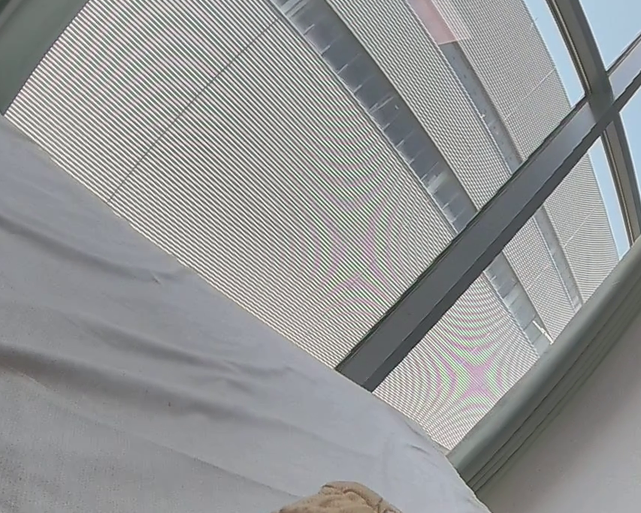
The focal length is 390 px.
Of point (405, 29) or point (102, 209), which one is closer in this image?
point (102, 209)

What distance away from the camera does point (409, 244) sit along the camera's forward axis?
1408 millimetres

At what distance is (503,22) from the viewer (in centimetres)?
124.7

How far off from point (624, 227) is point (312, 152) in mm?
1797

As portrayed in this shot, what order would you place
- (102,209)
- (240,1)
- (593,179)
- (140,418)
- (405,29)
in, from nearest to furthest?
(140,418) < (102,209) < (240,1) < (405,29) < (593,179)

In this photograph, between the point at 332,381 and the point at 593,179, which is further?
the point at 593,179

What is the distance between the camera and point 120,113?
0.940 meters

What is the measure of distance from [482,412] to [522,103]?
4.638ft

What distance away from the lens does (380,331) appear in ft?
4.732

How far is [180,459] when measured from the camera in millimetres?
335

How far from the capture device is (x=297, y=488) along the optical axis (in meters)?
0.441

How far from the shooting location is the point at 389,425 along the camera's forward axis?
111.2cm

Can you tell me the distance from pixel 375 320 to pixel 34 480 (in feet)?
4.326

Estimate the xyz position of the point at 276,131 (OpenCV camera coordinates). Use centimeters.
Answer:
(-12.7, -35.9, 111.0)

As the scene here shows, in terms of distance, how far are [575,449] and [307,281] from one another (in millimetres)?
1616

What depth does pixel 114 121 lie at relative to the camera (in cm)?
93.9

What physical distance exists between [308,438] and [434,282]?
0.959 metres

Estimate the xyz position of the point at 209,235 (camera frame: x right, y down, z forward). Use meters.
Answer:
(-0.321, -0.065, 1.126)

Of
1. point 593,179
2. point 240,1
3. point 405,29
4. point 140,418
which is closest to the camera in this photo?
point 140,418

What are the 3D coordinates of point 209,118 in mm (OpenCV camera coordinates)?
(-300, -374, 1031)

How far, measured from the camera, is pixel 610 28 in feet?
4.730

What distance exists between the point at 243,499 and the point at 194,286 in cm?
57.8
